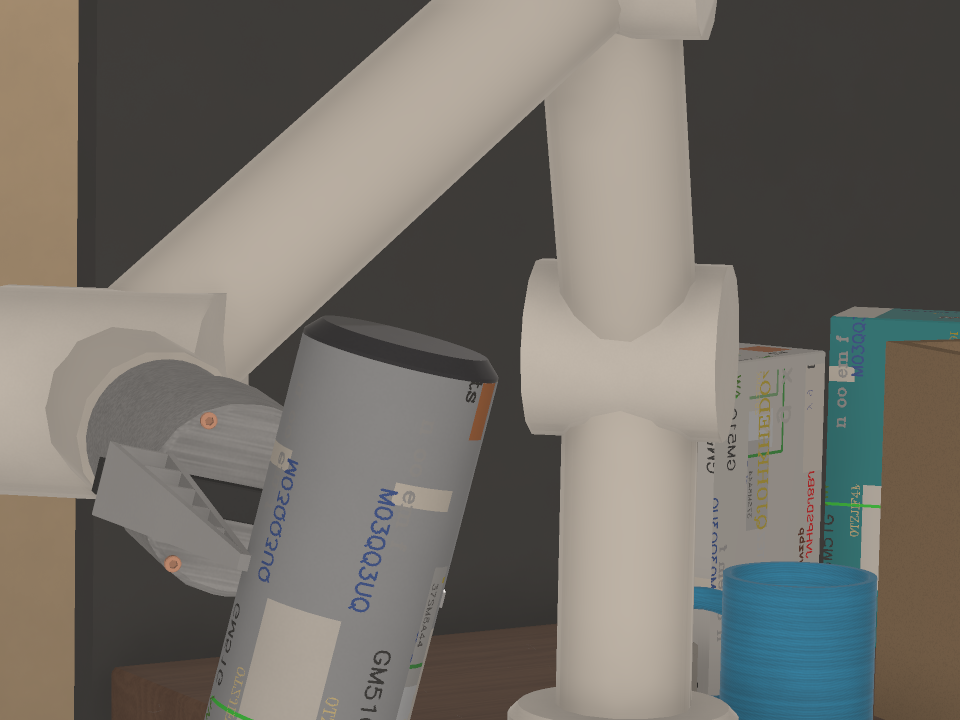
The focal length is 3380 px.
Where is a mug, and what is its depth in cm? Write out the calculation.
Pixel: (795, 640)
Opposite edges: (721, 641), (874, 641)
Apparent size = 874 - 721 = 153 px
Actual size: about 6.4 cm
Distance = focal length * actual size / apparent size = 3380 * 6.4 / 153 = 141.4 cm
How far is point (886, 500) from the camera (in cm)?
151.3
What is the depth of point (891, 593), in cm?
151.1
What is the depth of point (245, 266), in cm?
114.0
